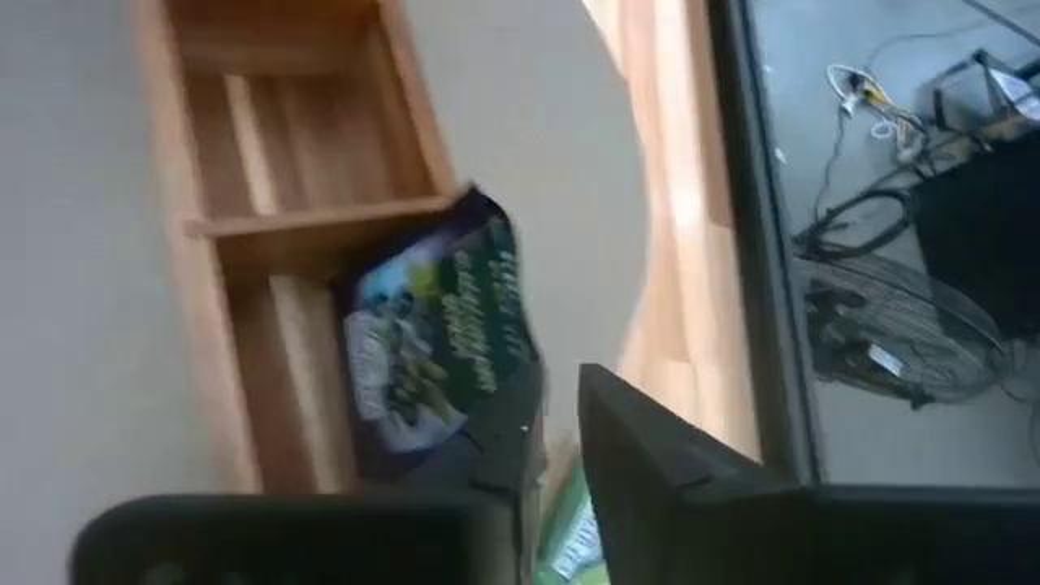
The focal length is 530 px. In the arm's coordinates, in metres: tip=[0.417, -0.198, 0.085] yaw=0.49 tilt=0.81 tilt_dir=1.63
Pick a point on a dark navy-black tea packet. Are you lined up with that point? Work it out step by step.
Dark navy-black tea packet: at (434, 340)
Going straight down, the gripper lands at: (441, 433)
Gap right in the picture ~ -0.019 m
Gap up in the picture ~ 0.018 m
Picture right, in the arm's axes = (cos(yaw), sin(yaw)) = (cos(0.49), sin(0.49)) = (0.882, 0.471)
Picture up, in the arm's axes = (-sin(yaw), cos(yaw)) = (-0.471, 0.882)
Move = gap right * picture right + gap up * picture up = -0.019 * (0.882, 0.471) + 0.018 * (-0.471, 0.882) = (-0.025, 0.007) m
New position = tip + move = (0.417, -0.198) + (-0.025, 0.007) = (0.392, -0.191) m
Length of the move = sqrt((-0.025)**2 + 0.007**2) = 0.026 m
Lined up (within 0.02 m)? 0.026 >= 0.02, so no
